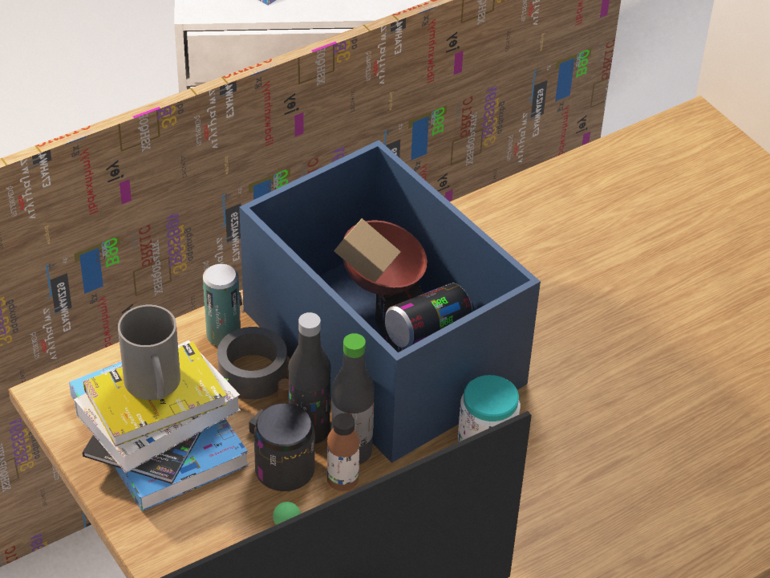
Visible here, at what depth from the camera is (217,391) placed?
2555 mm

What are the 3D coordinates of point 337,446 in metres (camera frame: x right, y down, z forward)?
(-0.066, 0.220, 2.494)

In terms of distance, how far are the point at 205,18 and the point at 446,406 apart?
1.177 metres

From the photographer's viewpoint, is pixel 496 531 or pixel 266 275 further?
pixel 266 275

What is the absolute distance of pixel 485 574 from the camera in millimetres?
2268

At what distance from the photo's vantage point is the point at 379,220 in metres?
2.851

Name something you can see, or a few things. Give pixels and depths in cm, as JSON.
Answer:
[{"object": "mug", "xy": [149, 352], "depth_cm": 246.9}, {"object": "bottle", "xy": [342, 453], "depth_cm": 249.9}]

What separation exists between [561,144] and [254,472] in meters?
1.219

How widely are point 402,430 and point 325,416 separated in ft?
0.380

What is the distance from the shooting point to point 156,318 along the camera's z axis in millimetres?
2532

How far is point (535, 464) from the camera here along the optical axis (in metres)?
2.602

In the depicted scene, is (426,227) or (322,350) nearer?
(322,350)

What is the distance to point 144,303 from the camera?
3132 mm

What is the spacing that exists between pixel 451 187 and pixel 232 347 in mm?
845

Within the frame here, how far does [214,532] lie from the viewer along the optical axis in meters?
2.499

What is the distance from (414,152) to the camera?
3286 millimetres

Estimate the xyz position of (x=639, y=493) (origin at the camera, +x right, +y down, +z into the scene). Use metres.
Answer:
(0.366, 0.293, 2.570)

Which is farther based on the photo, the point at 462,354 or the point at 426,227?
the point at 426,227
